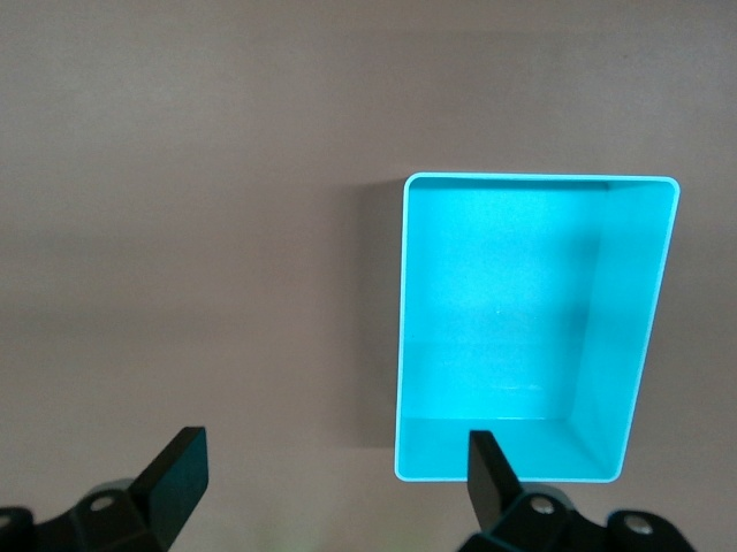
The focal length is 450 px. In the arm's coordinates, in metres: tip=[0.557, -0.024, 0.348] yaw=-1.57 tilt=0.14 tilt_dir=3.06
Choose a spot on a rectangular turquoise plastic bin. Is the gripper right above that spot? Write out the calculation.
Rectangular turquoise plastic bin: pixel (533, 270)
Where the gripper would land: (361, 251)
Gap right in the picture ~ 0.194 m
Gap up in the picture ~ -0.024 m
Picture right, in the arm's axes = (cos(yaw), sin(yaw)) = (cos(-1.57), sin(-1.57)) = (0.001, -1.000)
Picture up, in the arm's axes = (-sin(yaw), cos(yaw)) = (1.000, 0.001)
Move = gap right * picture right + gap up * picture up = 0.194 * (0.001, -1.000) + (-0.024) * (1.000, 0.001) = (-0.024, -0.194) m
New position = tip + move = (0.557, -0.024) + (-0.024, -0.194) = (0.533, -0.218) m
Length of the move = sqrt((-0.024)**2 + (-0.194)**2) = 0.195 m
Lined up (within 0.02 m)? 0.195 >= 0.02, so no
